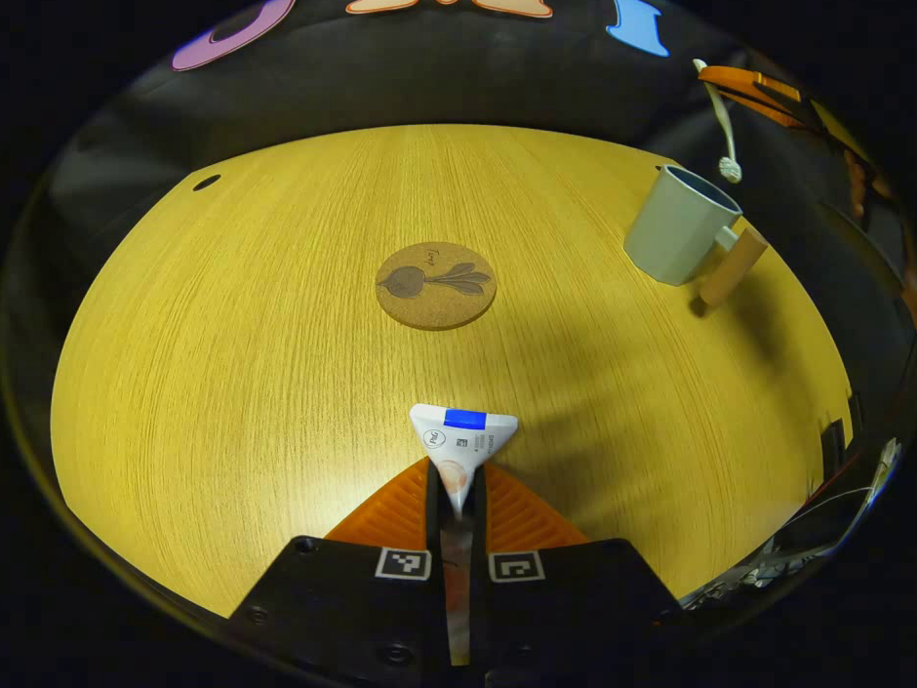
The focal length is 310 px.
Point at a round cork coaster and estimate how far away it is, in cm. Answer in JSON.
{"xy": [434, 279], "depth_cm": 21.1}
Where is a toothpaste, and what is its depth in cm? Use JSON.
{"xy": [464, 435], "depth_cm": 13.0}
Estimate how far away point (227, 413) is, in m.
0.151
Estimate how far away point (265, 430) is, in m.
0.149
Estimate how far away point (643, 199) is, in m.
0.346
